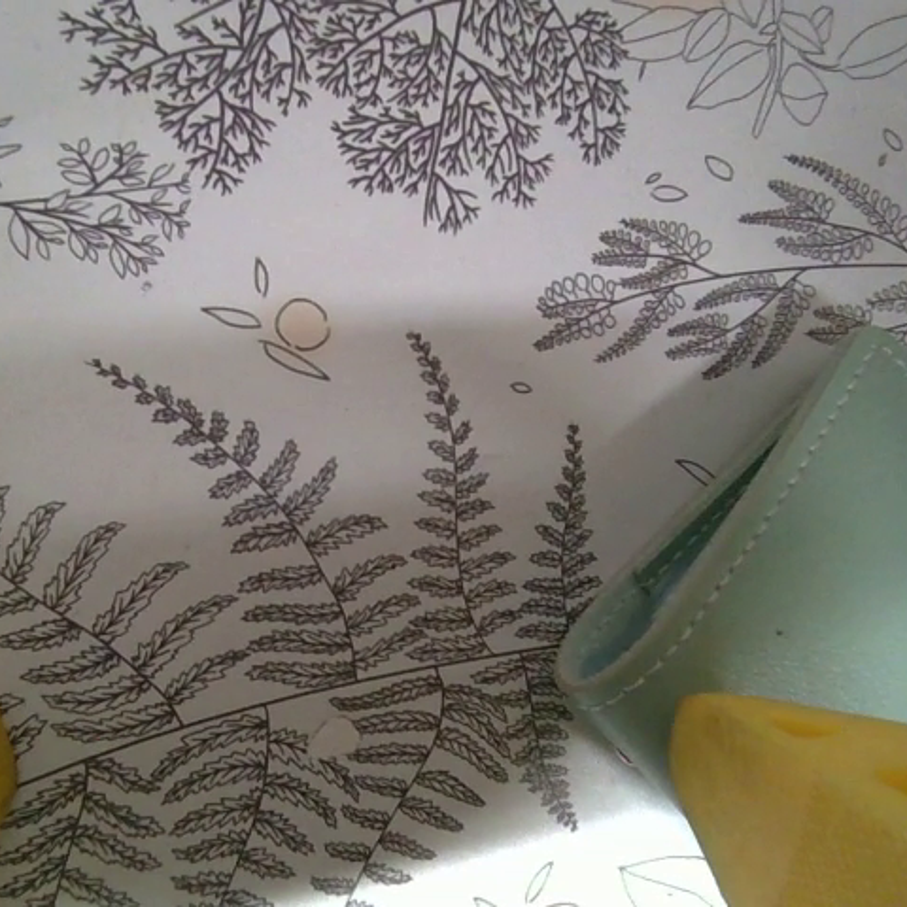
Prompt: The card holder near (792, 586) within 3 cm of the fingers' ends? Reply YES or NO.
Response: NO

